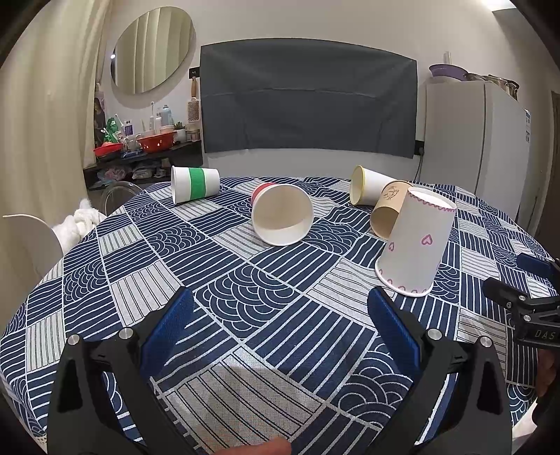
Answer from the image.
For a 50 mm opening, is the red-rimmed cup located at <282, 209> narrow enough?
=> No.
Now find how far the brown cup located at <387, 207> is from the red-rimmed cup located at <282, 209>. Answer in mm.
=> Roughly 134 mm in a straight line.
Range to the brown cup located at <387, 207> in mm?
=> Roughly 250 mm.
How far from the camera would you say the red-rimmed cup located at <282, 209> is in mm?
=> The red-rimmed cup located at <282, 209> sits about 262 mm away.
